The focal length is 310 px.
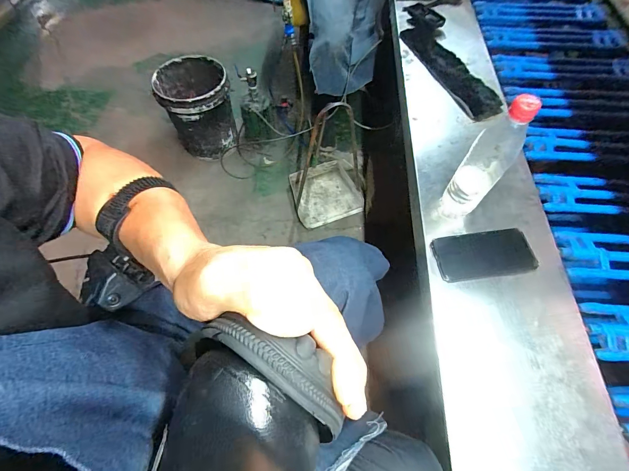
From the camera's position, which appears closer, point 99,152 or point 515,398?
point 99,152

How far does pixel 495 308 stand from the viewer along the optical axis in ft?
1.642

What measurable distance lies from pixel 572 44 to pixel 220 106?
1.381m

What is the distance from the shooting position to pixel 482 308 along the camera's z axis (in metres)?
0.504

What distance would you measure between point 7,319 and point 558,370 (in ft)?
2.064

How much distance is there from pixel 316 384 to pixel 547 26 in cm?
138.1

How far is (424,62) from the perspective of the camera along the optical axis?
83.8 cm

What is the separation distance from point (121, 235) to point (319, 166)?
4.812 feet

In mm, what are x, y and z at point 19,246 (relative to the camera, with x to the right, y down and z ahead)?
(-202, 7, 212)

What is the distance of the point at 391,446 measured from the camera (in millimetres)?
397

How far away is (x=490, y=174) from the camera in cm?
50.4

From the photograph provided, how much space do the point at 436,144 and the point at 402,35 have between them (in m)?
0.445

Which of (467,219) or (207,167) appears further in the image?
(207,167)

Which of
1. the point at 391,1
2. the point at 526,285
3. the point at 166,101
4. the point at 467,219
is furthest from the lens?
the point at 166,101

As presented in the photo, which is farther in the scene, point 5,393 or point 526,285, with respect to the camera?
point 526,285

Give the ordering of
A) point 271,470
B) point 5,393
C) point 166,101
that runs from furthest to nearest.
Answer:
point 166,101 > point 271,470 > point 5,393

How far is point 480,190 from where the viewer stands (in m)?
0.524

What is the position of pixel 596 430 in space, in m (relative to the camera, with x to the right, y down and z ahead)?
(0.387, 0.268, 0.425)

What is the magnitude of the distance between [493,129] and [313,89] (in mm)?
1280

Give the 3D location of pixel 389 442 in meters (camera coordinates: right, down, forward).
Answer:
(0.098, 0.271, 0.405)

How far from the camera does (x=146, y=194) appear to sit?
0.875 ft

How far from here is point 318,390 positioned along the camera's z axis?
149 mm

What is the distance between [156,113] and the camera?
6.409 ft
